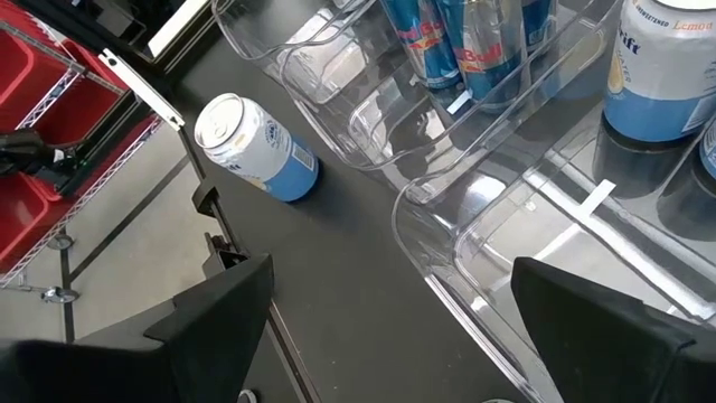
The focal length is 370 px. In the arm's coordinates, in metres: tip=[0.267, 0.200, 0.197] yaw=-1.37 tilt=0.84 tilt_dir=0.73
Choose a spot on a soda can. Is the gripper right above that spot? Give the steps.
Soda can: pixel (247, 143)
Spot straight below the gripper: (506, 304)
Gap right in the picture ≈ -0.175 m
Gap up in the picture ≈ 0.132 m
Picture right, in the arm's axes = (cos(yaw), sin(yaw)) = (cos(-1.37), sin(-1.37)) = (0.199, -0.980)
Picture up, in the arm's axes = (-sin(yaw), cos(yaw)) = (0.980, 0.199)
Move = gap right × picture right + gap up × picture up = -0.175 × (0.199, -0.980) + 0.132 × (0.980, 0.199) = (0.095, 0.198) m
Goal = tip + move = (0.267, 0.200) + (0.095, 0.198) = (0.362, 0.398) m
Length of the move = √(0.095² + 0.198²) = 0.220 m
Lined up (within 0.02 m)? 0.220 ≥ 0.02, so no
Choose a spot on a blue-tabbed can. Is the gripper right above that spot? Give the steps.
Blue-tabbed can: pixel (483, 21)
Spot straight below the gripper: (506, 304)
Gap right in the picture ≈ 0.024 m (as if seen from straight overhead; perspective puts the point's pixel left of the landing spot)
Gap up in the picture ≈ 0.175 m
Picture right, in the arm's axes = (cos(yaw), sin(yaw)) = (cos(-1.37), sin(-1.37)) = (0.199, -0.980)
Picture up, in the arm's axes = (-sin(yaw), cos(yaw)) = (0.980, 0.199)
Move = gap right × picture right + gap up × picture up = 0.024 × (0.199, -0.980) + 0.175 × (0.980, 0.199) = (0.176, 0.011) m
Goal = tip + move = (0.267, 0.200) + (0.176, 0.011) = (0.443, 0.211) m
Length of the move = √(0.176² + 0.011²) = 0.176 m
Lined up (within 0.02 m)? 0.176 ≥ 0.02, so no
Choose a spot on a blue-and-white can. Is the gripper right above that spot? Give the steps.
Blue-and-white can: pixel (660, 102)
Spot straight below the gripper: (506, 304)
Gap right in the picture ≈ 0.113 m
Gap up in the picture ≈ 0.113 m
Picture right, in the arm's axes = (cos(yaw), sin(yaw)) = (cos(-1.37), sin(-1.37)) = (0.199, -0.980)
Picture up, in the arm's axes = (-sin(yaw), cos(yaw)) = (0.980, 0.199)
Move = gap right × picture right + gap up × picture up = 0.113 × (0.199, -0.980) + 0.113 × (0.980, 0.199) = (0.133, -0.088) m
Goal = tip + move = (0.267, 0.200) + (0.133, -0.088) = (0.400, 0.112) m
Length of the move = √(0.133² + (-0.088)²) = 0.159 m
Lined up (within 0.02 m)? 0.159 ≥ 0.02, so no
